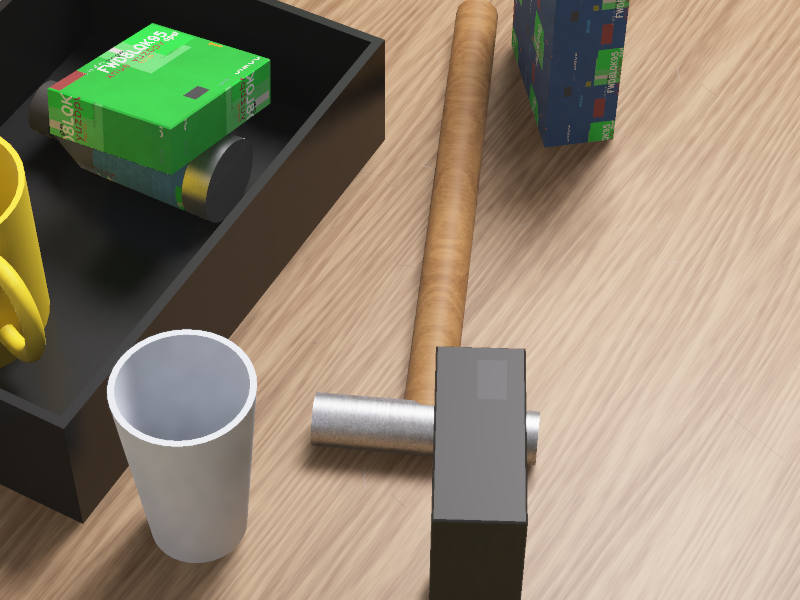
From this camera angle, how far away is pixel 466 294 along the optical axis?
40.54 inches

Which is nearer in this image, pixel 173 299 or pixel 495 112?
pixel 173 299

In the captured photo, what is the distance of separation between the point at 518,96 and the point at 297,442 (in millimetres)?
277

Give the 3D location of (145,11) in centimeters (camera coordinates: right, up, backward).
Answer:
(-14.7, 16.6, -114.3)

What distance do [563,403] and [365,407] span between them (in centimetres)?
10.5

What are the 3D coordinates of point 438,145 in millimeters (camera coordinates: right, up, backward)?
(21, 86, -1101)

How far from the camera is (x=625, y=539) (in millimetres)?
946

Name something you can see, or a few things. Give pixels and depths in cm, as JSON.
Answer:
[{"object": "cup", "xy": [183, 406], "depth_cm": 92.3}]

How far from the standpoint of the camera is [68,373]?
1.007 m

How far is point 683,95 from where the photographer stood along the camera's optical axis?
3.770 feet

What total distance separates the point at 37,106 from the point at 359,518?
1.008 feet

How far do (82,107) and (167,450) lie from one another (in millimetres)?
237

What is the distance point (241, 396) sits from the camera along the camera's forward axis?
899mm

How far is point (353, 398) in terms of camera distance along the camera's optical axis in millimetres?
969

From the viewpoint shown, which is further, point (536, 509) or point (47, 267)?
point (47, 267)

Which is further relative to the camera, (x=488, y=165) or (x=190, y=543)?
(x=488, y=165)

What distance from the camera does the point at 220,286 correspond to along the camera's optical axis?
992 mm

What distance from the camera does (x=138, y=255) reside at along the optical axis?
1061 millimetres
